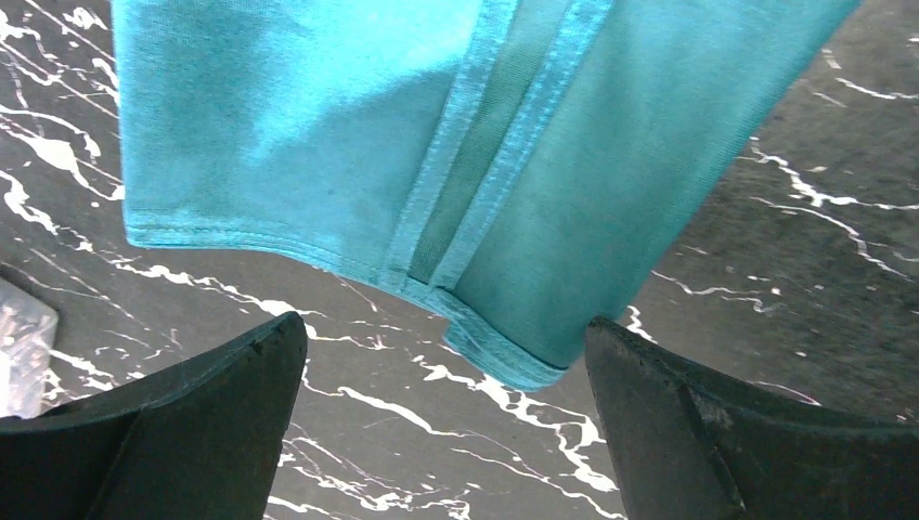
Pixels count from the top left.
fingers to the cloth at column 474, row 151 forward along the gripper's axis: 1.3 in
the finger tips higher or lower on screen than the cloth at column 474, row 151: lower
